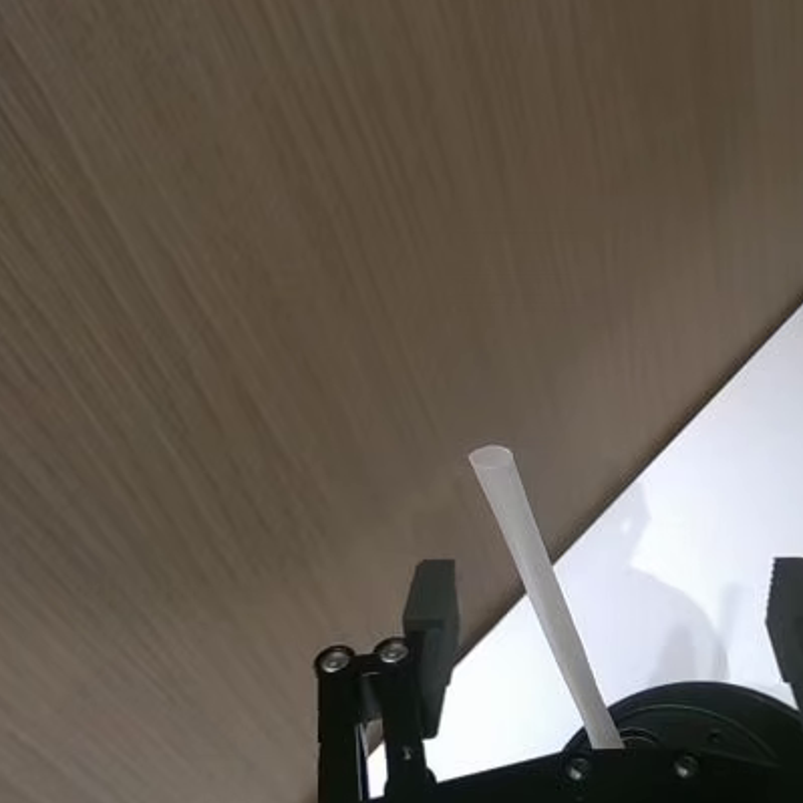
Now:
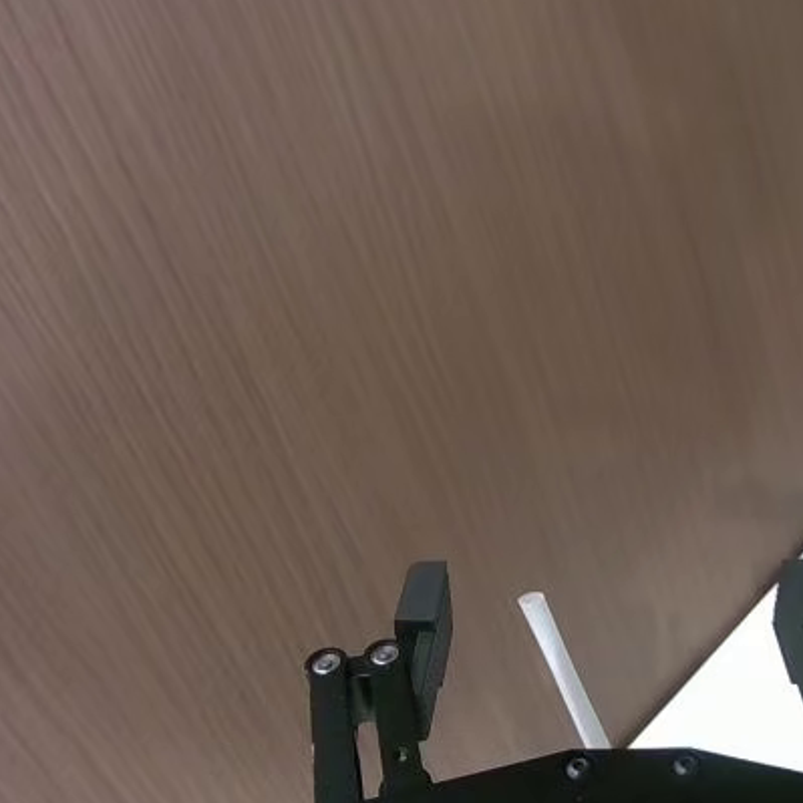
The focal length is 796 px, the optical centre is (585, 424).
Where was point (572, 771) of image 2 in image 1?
on the gripper
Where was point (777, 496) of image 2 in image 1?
[746, 277]
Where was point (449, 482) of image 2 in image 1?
[360, 237]
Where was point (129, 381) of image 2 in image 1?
out of view
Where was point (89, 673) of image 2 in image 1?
out of view
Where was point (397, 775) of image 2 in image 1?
on the gripper
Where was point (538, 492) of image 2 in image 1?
[478, 257]
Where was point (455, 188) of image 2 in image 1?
out of view
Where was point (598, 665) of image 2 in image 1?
[536, 468]
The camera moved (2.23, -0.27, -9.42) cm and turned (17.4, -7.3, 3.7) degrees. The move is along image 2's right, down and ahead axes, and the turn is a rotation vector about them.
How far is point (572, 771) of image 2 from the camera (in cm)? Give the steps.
Match in image 1: it moves with the camera, so can't triangulate
Depth by eye ≈ 12.9 cm
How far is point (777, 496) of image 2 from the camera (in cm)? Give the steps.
Match in image 1: (746, 277)
Lens distortion: small
Corrected for the turn = (746, 277) rotated by (-17.4, 7.3, -3.7) degrees = (851, 506)
Disparity in x = 851 - 777 = 74 px
Pixels from centre = 851 - 585 = 266 px
Depth = (focal length · move right - pixels from centre · move ahead) / disparity = (796 · 2.23 - 266 · (-9.42)) / 74 = (1775.08 - (-2505.72)) / 74 = 4280.8 / 74 = 57.8 cm
